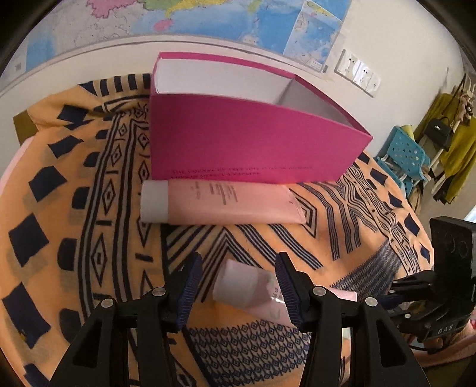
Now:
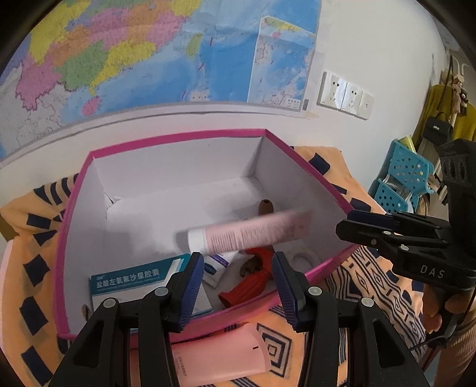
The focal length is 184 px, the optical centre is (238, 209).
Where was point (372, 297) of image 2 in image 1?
[373, 210]
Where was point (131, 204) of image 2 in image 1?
hidden
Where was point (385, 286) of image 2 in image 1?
[382, 209]
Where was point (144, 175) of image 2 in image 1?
[197, 82]
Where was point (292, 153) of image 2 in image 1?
[315, 90]
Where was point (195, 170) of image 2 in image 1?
[237, 90]
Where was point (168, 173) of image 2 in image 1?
[217, 86]
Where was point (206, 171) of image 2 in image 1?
[245, 94]
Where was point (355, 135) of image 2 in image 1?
[362, 107]
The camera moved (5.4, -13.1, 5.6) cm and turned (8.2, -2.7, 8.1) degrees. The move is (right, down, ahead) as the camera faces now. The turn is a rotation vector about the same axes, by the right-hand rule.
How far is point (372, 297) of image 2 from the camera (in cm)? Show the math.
In image 1: (373, 210)
Lens distortion: too large to triangulate
Estimated depth: about 20.1 cm
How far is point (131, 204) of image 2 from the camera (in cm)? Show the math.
In image 1: hidden, so can't triangulate
Estimated depth: about 26.4 cm
